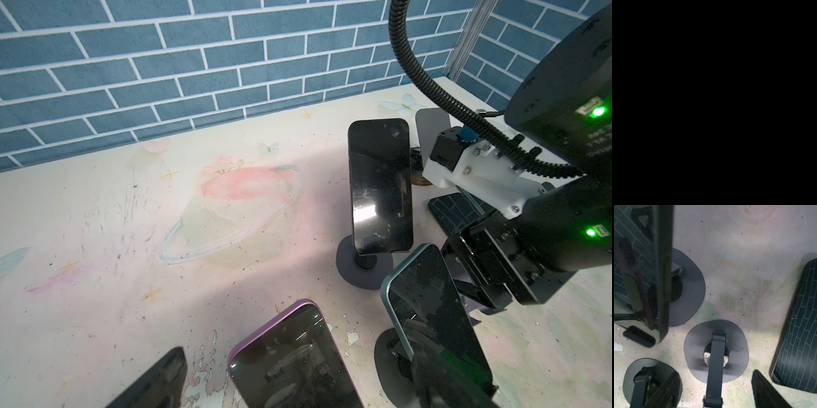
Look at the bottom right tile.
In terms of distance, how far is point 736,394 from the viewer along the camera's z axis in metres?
0.16

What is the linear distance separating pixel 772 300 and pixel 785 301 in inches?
0.64

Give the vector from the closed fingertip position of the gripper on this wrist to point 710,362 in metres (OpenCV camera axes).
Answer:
(-0.003, 0.002, 0.028)

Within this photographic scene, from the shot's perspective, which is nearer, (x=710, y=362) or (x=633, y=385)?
(x=710, y=362)

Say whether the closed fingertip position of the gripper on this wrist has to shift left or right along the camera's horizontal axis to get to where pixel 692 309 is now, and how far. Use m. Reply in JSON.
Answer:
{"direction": "left", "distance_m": 0.026}

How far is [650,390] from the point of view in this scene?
0.462 feet

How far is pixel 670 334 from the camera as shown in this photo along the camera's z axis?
0.15m

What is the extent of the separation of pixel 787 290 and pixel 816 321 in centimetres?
4.7

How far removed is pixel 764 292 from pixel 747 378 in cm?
10.9

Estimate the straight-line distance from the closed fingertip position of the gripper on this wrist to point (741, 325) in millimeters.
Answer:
70

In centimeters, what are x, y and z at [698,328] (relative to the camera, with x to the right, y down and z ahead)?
(-2.2, 2.7, 14.5)

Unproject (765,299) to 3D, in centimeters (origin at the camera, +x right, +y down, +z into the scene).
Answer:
(6.0, -0.8, 13.9)

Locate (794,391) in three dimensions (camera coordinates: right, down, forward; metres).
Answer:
(0.109, 0.110, 0.154)

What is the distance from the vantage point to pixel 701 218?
0.13 meters

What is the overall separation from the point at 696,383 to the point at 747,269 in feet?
0.51

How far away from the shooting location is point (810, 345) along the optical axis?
0.454ft

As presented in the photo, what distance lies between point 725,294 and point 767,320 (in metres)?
0.06

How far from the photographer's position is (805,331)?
136 mm

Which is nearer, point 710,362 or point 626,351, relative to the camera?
point 710,362

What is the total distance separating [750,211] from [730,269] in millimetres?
60

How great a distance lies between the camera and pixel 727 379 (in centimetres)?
15.3

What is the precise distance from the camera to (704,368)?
15.2 centimetres

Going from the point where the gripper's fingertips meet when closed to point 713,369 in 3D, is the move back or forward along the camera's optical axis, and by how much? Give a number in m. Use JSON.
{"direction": "forward", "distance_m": 0.024}

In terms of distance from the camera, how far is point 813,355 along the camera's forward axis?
0.14m
